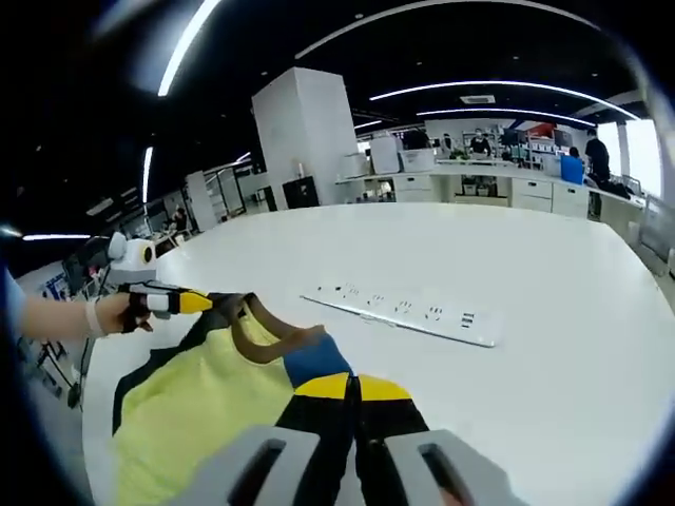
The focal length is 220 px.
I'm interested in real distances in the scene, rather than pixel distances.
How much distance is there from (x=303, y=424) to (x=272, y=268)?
45.6 cm

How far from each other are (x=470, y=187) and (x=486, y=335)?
4.491 metres

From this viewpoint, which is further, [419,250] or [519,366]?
[419,250]

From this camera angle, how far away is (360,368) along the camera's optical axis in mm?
205

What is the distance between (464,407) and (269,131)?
131.43 inches

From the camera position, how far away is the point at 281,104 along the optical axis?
2241mm

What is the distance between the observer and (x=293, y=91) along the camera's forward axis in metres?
2.072

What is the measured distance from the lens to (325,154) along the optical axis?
252.1 centimetres

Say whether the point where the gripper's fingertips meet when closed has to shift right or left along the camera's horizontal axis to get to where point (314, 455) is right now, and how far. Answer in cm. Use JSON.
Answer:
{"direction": "left", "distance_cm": 2.1}

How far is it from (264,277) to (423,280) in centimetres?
31.6

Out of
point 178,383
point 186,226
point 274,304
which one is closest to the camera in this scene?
point 178,383

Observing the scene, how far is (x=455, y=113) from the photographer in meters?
4.570

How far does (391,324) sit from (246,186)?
5697mm

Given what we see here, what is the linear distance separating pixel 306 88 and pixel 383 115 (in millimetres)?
3620

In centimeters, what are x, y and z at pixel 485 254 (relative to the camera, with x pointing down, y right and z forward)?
(-2.5, 24.7, 34.6)

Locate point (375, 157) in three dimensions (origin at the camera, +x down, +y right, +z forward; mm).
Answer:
(-1146, 283, 2084)

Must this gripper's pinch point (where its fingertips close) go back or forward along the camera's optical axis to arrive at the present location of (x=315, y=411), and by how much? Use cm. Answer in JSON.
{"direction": "back", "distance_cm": 5.9}

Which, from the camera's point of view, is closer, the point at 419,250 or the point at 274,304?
the point at 274,304

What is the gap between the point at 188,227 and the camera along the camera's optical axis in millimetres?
4443

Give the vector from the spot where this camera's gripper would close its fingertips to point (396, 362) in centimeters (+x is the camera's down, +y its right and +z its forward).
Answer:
(3.7, 3.5, 7.5)

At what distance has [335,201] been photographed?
8.997 ft

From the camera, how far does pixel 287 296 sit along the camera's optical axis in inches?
14.17

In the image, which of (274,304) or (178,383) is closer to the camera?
(178,383)

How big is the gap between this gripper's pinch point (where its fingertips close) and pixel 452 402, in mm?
96

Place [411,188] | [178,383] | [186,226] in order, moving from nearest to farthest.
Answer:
1. [178,383]
2. [411,188]
3. [186,226]

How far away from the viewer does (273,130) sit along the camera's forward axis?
2472 mm

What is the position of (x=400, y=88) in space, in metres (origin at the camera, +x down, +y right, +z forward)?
(-3.789, 1.083, 3.432)
